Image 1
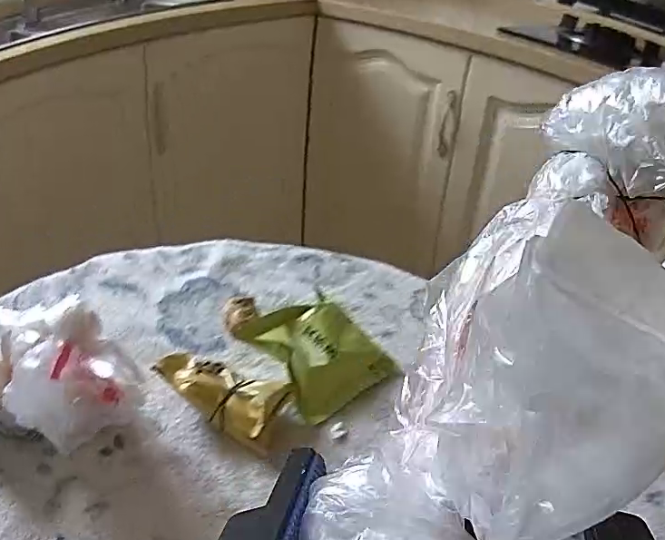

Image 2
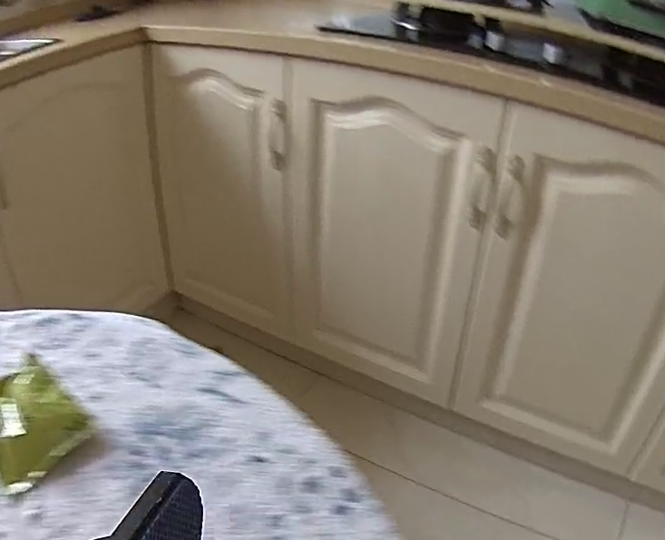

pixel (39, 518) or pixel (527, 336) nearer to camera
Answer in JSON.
{"value": "pixel (39, 518)"}
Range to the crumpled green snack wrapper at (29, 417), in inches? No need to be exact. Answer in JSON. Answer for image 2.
{"value_in": 13}
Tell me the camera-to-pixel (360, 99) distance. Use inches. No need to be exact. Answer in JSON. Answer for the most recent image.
{"value_in": 41}
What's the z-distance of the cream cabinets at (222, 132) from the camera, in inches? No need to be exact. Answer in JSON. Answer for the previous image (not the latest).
{"value_in": 46}
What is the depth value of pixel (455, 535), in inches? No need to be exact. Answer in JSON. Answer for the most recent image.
{"value_in": 42}
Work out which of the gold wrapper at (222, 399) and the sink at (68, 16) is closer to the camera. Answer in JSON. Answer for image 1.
{"value": "gold wrapper"}
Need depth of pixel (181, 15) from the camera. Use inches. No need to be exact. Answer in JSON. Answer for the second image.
{"value_in": 52}
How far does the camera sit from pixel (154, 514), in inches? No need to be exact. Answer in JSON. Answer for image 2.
{"value_in": 4}
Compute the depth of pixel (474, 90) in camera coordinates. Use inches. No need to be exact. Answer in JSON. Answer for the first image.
{"value_in": 41}
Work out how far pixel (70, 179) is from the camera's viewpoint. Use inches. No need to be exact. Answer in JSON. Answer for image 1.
{"value_in": 37}
